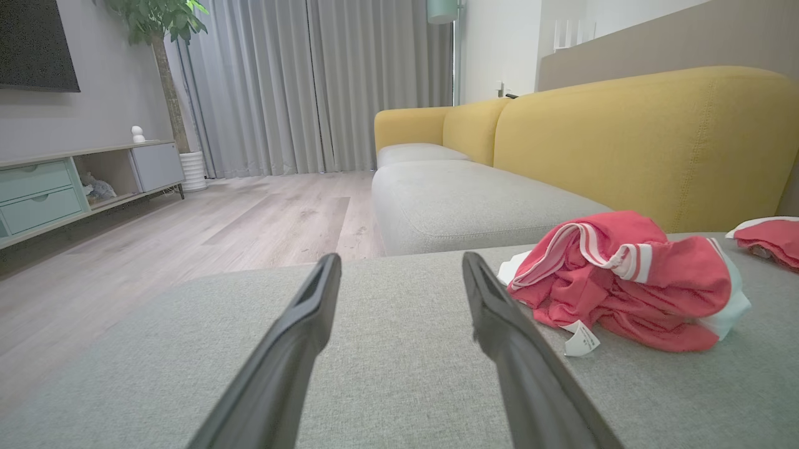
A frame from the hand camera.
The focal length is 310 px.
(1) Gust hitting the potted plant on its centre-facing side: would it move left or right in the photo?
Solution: left
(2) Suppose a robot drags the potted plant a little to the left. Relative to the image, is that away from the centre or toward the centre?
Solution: away from the centre
